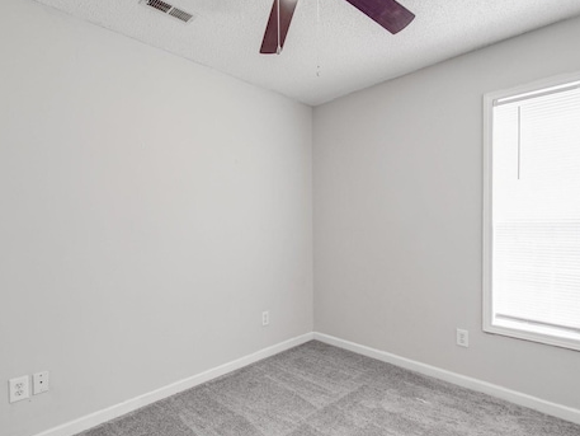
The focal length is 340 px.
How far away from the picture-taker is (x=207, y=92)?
8.93 ft

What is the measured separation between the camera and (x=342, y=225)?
3.35m

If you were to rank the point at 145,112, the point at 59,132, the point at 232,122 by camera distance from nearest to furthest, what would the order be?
the point at 59,132 → the point at 145,112 → the point at 232,122

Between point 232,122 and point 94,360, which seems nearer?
point 94,360

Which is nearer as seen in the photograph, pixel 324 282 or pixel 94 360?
pixel 94 360

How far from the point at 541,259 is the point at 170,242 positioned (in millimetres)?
2567

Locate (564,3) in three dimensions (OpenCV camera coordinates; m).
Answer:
(1.56, -1.22, 1.94)

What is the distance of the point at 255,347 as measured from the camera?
9.90ft

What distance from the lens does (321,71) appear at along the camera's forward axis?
110 inches

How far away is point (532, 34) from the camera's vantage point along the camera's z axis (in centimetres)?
224

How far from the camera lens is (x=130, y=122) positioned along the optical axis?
2.28 m

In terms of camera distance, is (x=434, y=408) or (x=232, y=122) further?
(x=232, y=122)

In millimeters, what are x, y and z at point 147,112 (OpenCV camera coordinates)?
(-986, -728, 2375)

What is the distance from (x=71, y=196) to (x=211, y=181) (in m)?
0.99

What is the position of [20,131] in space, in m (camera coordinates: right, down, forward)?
(-1.47, -0.47, 1.87)

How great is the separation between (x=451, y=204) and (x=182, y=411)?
2.44 m

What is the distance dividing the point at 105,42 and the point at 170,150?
2.46 feet

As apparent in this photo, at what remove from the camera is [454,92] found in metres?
2.58

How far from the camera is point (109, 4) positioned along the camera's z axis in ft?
6.45

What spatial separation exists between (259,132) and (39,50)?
5.37 feet

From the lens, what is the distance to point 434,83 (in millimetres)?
2692

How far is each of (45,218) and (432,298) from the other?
8.94 feet

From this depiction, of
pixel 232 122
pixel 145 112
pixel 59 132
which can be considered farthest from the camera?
pixel 232 122
